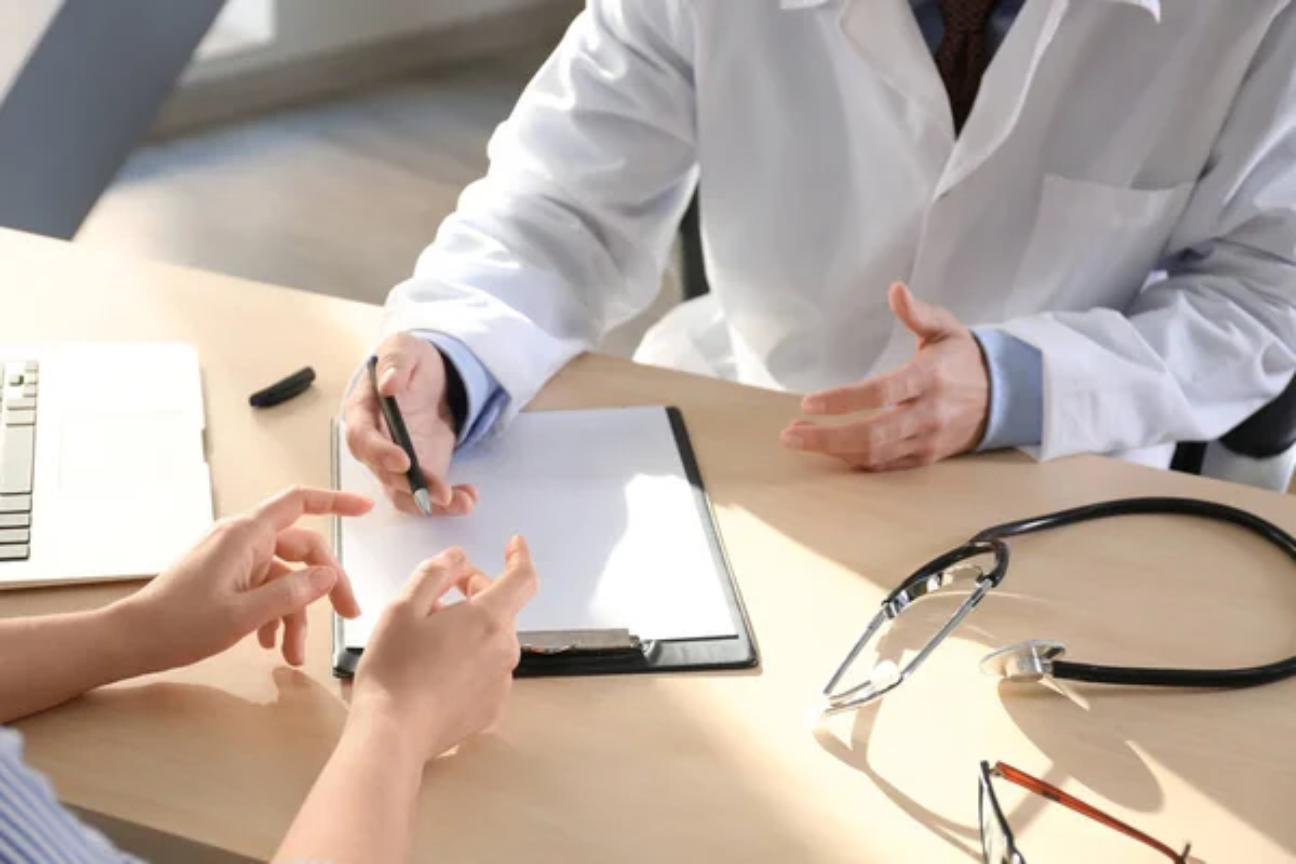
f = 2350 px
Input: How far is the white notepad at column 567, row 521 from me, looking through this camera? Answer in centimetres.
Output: 137.4 cm
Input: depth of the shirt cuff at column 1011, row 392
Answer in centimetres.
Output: 145.9 cm
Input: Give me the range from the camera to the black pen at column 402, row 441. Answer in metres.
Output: 1.388 m
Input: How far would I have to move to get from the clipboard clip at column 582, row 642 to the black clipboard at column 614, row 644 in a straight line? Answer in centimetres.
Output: 1.8 cm
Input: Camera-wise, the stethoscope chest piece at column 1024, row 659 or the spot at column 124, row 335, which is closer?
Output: The stethoscope chest piece at column 1024, row 659
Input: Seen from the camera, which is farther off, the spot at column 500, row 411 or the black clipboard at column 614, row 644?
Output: The spot at column 500, row 411
